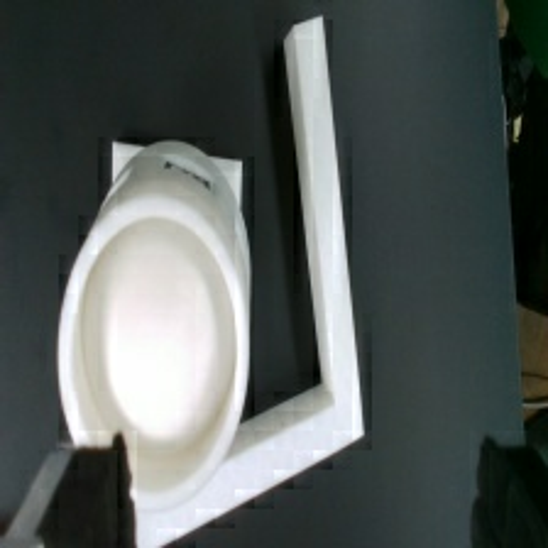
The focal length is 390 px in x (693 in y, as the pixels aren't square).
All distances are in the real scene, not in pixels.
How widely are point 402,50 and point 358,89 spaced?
0.041 meters

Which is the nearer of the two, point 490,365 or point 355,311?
point 355,311

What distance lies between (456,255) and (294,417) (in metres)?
0.160

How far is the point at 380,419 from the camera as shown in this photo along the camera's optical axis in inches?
12.73

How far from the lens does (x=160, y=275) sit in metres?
0.145

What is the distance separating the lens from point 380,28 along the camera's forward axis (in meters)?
0.300

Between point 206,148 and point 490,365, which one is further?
point 490,365

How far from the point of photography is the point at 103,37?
25.9 centimetres

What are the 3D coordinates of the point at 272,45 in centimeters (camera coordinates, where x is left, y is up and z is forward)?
(0.4, 9.3, 28.3)

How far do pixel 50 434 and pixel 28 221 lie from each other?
83 mm

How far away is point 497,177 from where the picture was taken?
0.332 m

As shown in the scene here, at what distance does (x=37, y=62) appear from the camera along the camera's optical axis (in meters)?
0.252

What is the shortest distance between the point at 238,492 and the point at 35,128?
19.2 cm

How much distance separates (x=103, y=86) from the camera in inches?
10.28

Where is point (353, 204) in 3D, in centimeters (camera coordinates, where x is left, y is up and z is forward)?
(-6.0, 2.9, 30.5)

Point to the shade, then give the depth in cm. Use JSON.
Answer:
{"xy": [162, 331], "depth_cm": 14.8}

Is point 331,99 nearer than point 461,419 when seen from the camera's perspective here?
Yes

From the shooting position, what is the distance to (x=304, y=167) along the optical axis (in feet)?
0.891
